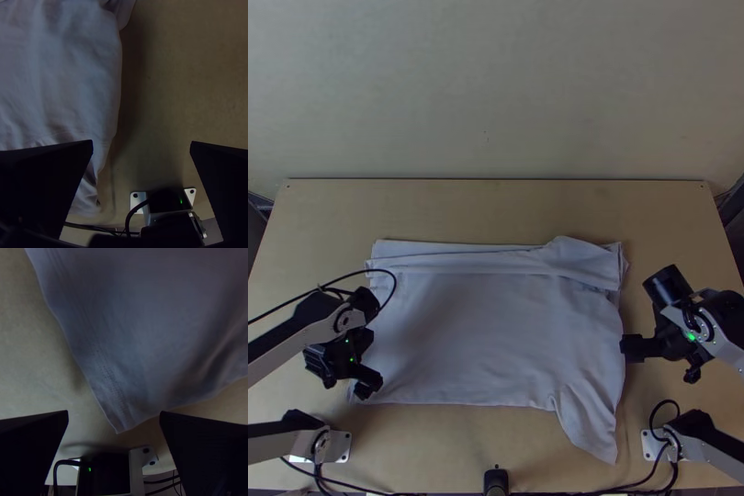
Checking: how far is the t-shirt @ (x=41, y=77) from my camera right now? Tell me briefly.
From where the picture was taken, the t-shirt @ (x=41, y=77) is about 19.9 centimetres away.

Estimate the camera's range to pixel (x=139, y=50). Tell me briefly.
The range from the camera to pixel (x=139, y=50) is 19.6 centimetres.

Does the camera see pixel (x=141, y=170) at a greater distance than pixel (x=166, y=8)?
Yes

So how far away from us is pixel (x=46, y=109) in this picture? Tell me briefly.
The camera is separated from pixel (x=46, y=109) by 21.1 centimetres.

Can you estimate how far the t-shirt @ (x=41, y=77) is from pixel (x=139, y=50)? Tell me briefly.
The 3D distance between pixel (x=139, y=50) and the t-shirt @ (x=41, y=77) comes to 14.5 centimetres.

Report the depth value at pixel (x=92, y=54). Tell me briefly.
The camera is separated from pixel (x=92, y=54) by 17.6 centimetres.

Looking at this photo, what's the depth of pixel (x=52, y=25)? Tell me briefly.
Pixel (x=52, y=25) appears at a camera distance of 17.6 centimetres.

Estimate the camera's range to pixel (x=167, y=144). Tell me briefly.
The estimated depth of pixel (x=167, y=144) from the camera is 22.7 centimetres.

